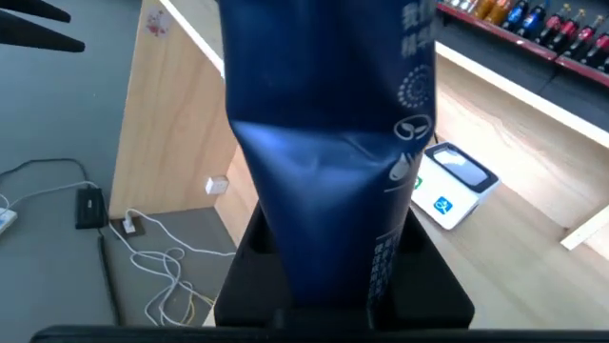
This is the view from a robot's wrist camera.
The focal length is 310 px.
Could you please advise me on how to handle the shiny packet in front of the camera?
Please grip it gently but securely, so that the soft packaging isn't punctured or crushed.
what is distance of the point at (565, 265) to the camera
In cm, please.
46.0 cm
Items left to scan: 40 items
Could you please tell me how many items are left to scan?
40 items
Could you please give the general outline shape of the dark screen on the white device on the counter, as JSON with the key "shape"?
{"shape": "rounded rectangle"}
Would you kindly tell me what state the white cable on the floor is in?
It is loosely tangled in loops.
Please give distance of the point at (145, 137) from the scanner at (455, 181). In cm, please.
111.7 cm
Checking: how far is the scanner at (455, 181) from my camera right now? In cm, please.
33.5 cm
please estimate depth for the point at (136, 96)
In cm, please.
103.6 cm
